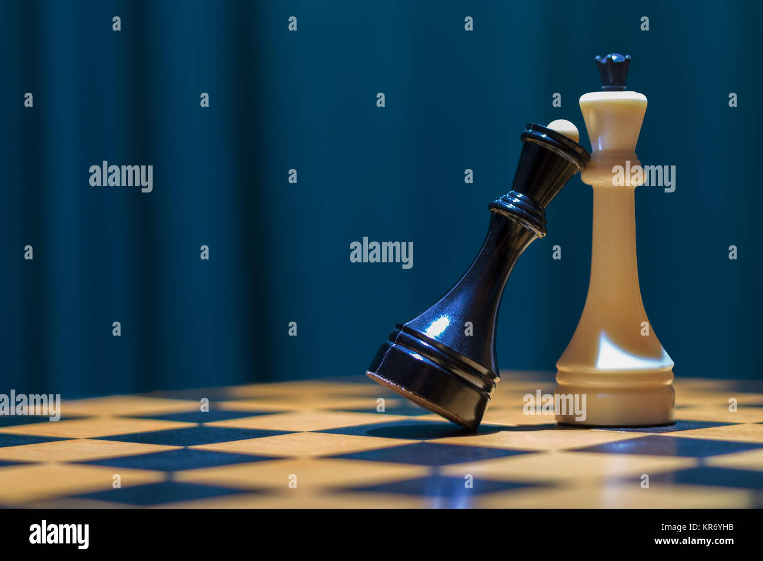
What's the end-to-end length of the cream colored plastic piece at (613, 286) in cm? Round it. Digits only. 9
